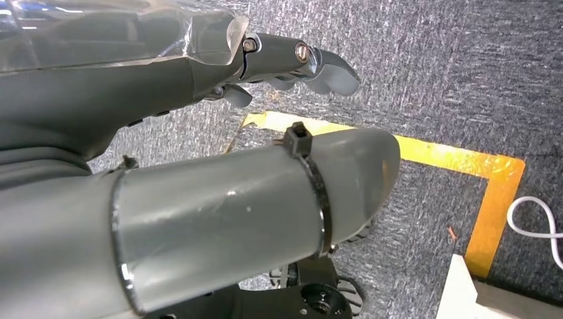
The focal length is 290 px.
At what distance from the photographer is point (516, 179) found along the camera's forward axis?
486 mm

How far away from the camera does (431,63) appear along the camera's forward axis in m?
0.54

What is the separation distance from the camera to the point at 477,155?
51.1 cm

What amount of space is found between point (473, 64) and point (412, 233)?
33.2 cm

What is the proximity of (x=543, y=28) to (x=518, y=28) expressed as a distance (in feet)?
0.10

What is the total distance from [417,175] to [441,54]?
0.23 meters

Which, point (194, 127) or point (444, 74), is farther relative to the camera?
point (194, 127)

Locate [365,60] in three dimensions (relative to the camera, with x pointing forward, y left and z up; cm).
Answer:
(58.8, -17.2, 20.0)

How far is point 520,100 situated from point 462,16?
0.18 metres

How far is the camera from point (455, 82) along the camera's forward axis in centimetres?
52.0

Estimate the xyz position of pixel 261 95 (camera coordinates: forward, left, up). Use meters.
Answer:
(0.706, 0.049, 0.152)

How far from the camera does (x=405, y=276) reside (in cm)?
57.8

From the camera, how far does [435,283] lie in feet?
1.82

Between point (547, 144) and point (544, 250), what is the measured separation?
0.18 metres

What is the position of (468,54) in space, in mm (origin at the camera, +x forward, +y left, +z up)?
(508, -334, 183)

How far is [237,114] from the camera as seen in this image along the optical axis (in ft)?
2.44

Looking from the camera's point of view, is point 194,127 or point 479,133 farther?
point 194,127

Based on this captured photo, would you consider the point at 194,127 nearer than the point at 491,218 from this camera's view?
No

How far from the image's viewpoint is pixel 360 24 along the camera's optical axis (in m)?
0.59

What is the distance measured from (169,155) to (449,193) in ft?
2.45

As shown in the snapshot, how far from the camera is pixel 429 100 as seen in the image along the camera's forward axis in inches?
21.28
